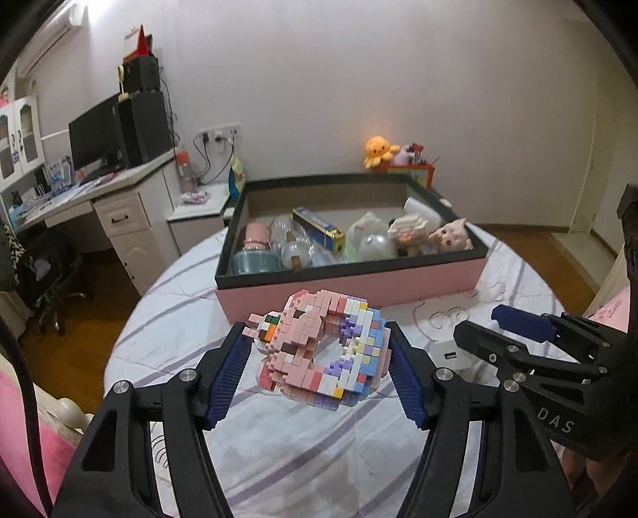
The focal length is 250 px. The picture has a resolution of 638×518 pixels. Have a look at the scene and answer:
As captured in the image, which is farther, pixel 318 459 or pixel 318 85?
pixel 318 85

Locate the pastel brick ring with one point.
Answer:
[322,351]

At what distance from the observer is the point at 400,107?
3.680 ft

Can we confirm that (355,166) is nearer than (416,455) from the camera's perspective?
No

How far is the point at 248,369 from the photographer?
0.183 metres

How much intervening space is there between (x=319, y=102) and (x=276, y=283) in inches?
49.05

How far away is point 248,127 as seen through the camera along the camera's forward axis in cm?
115.1

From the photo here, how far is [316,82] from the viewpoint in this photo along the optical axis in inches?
40.48

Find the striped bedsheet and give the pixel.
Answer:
[303,450]

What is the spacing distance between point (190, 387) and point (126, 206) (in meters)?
1.090

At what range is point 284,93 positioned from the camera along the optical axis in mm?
1053

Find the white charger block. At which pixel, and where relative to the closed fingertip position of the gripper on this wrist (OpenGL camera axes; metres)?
(449, 355), offset (0.102, -0.034, -0.022)

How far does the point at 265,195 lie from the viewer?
1.245 feet

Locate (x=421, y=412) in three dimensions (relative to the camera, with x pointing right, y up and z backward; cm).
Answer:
(3.4, -4.7, -6.1)

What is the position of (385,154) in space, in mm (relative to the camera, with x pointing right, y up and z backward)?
(368, 548, -1120)

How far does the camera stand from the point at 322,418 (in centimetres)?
15.0

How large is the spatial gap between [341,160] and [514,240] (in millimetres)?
1613

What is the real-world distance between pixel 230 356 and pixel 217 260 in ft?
0.762

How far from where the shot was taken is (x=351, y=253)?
0.815 feet

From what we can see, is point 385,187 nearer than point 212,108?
Yes
